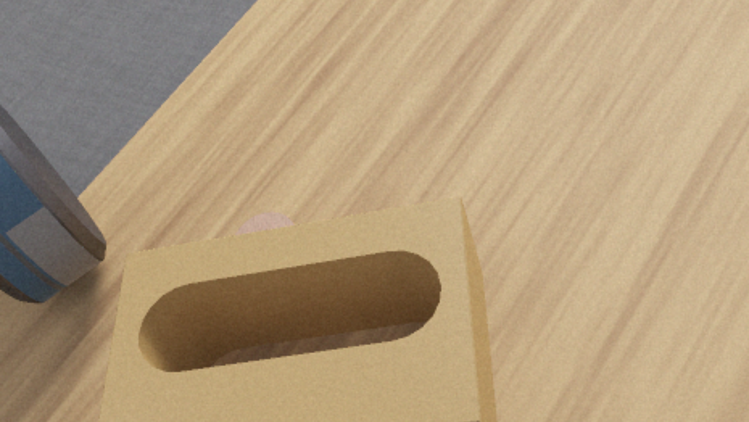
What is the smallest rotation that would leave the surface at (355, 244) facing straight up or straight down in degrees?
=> Approx. 0°
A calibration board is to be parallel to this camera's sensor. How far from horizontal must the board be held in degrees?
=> Approx. 40°
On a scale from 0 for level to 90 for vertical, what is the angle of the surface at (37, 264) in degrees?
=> Approx. 86°
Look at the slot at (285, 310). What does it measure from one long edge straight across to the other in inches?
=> Approx. 1.2 in
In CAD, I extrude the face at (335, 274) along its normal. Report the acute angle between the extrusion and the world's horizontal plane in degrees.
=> Approx. 0°
